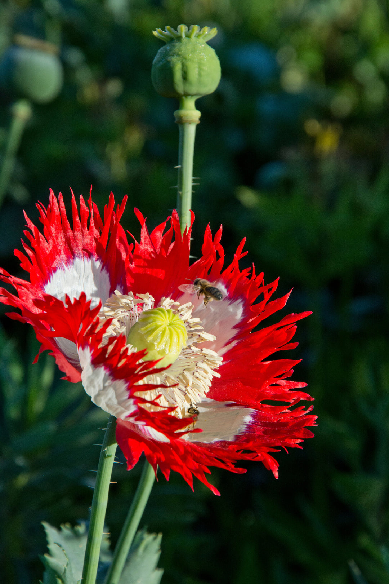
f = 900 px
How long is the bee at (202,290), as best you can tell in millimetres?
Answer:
15 millimeters
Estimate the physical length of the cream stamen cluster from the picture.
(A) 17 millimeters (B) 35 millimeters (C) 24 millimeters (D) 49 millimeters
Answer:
(D)
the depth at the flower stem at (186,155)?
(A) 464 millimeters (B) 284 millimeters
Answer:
(B)
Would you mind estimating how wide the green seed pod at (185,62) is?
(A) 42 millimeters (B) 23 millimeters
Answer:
(B)
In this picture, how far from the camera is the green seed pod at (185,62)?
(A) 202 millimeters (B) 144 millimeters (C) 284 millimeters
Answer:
(C)
